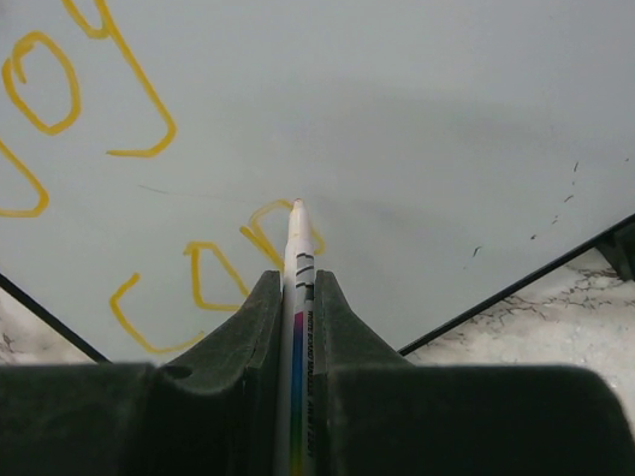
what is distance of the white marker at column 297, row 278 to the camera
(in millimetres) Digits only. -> 137
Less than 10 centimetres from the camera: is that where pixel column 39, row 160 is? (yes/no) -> no
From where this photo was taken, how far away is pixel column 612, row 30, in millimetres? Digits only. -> 195
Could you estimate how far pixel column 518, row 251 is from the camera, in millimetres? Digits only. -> 248
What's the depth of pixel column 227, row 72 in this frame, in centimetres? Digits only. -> 18.3
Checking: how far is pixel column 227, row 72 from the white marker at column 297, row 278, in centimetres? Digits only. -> 9.4
